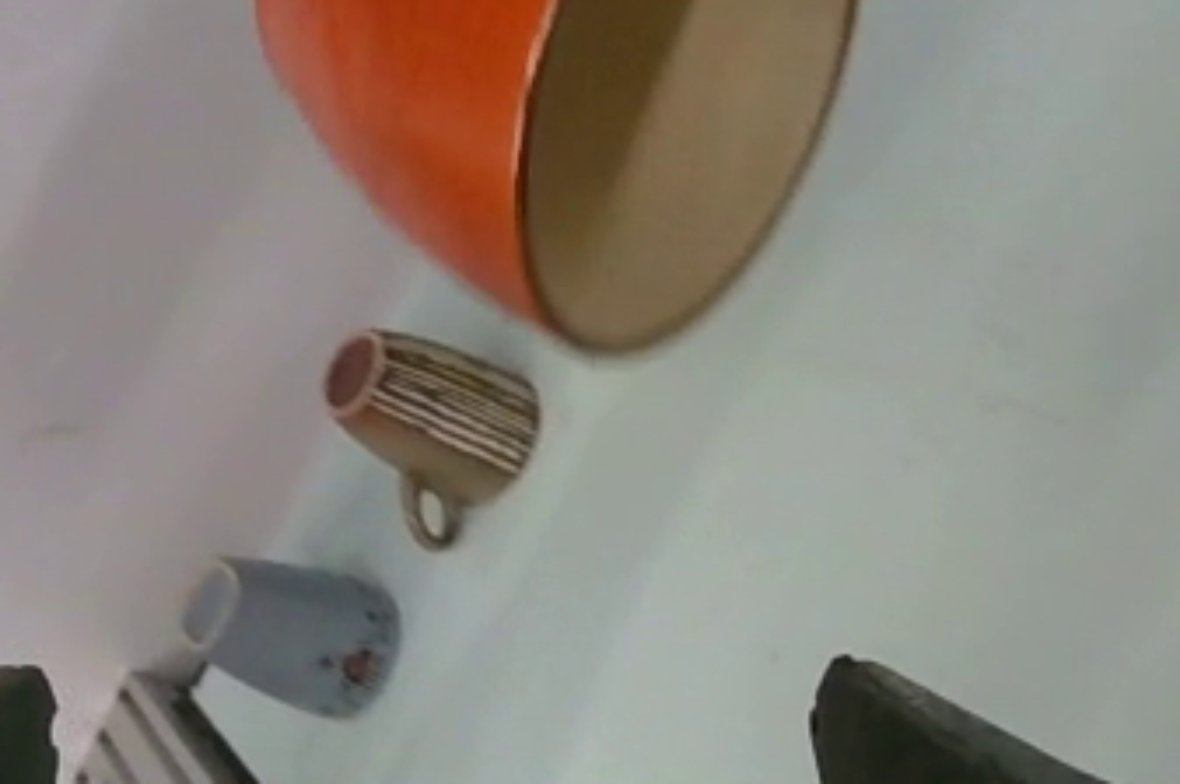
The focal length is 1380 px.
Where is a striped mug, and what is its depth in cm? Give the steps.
Position in the image: (435, 414)
Edge pixels: (383, 330), (495, 495)
Apparent span = sqrt((495 - 383)**2 + (495 - 330)**2) = 199 px
True span ~ 9.2 cm
Distance from the camera = focal length * true span / apparent span = 1380 * 9.2 / 199 = 63.8 cm
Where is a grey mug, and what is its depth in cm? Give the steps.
Position in the image: (292, 631)
Edge pixels: (183, 611), (398, 659)
Apparent span = sqrt((398 - 183)**2 + (659 - 611)**2) = 220 px
True span ~ 10.3 cm
Distance from the camera = focal length * true span / apparent span = 1380 * 10.3 / 220 = 64.6 cm
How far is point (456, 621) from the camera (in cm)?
63.2
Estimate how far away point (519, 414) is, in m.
0.626
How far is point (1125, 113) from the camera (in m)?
0.460
